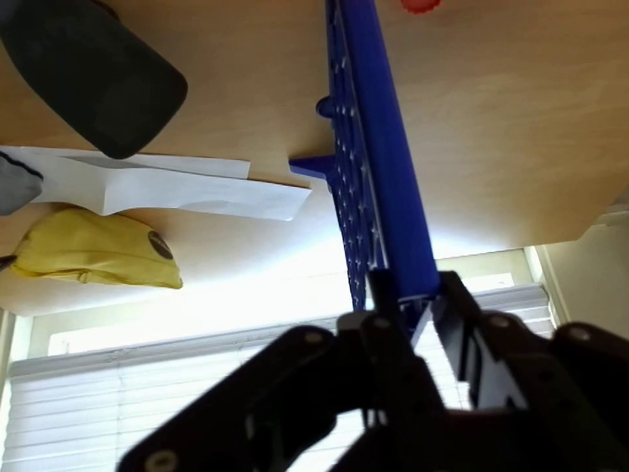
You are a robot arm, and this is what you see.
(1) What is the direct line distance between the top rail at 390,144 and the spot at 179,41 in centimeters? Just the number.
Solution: 24.1
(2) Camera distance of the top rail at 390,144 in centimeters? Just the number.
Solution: 17.4
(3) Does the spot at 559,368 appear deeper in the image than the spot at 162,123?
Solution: No.
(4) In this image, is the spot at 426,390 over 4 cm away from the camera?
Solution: Yes.
